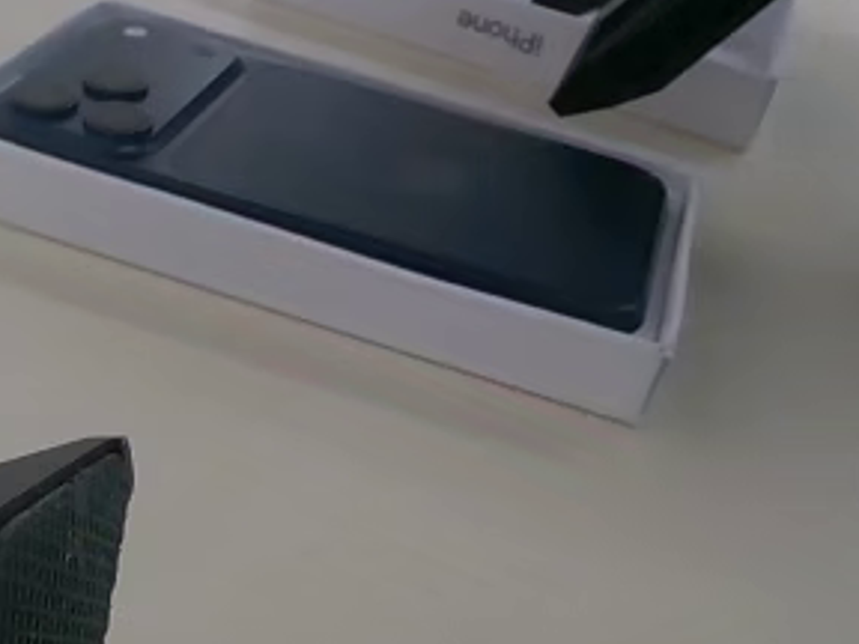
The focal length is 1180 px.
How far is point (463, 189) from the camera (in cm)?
28.0
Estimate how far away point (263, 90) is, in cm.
30.0
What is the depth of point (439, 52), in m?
0.40
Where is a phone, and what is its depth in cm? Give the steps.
Position in the image: (249, 129)
Edges: (31, 64), (658, 259)
Size in pixels = √((658 − 31)² + (259 − 64)²) = 657 px
Physical size ≈ 16.1 cm
Distance = focal length × physical size ÷ size in pixels = 1180 × 16.1 ÷ 657 = 28.9 cm
